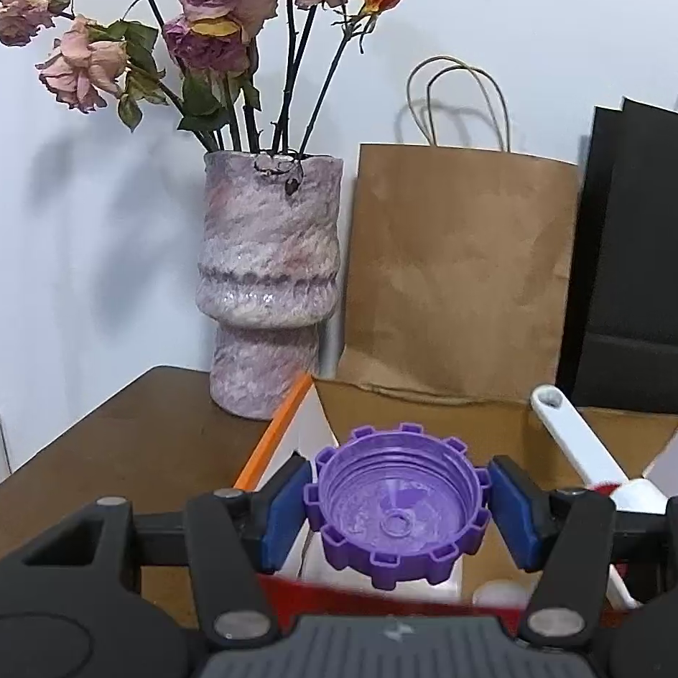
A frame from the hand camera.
In a horizontally flipped print of this photo, which half, right or left, should you tell a friend to check for the part of the brown paper bag @ (455,274)?
1) left 2) right
Answer: 1
Cutting the print down the middle and keeping only the left piece, would you still have most of the brown paper bag @ (455,274)?
1) yes 2) no
Answer: 2
